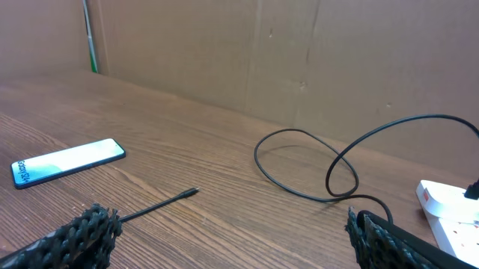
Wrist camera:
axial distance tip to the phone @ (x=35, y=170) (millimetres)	243
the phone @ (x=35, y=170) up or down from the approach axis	down
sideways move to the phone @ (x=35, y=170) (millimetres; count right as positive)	-317
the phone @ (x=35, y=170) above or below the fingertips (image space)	above
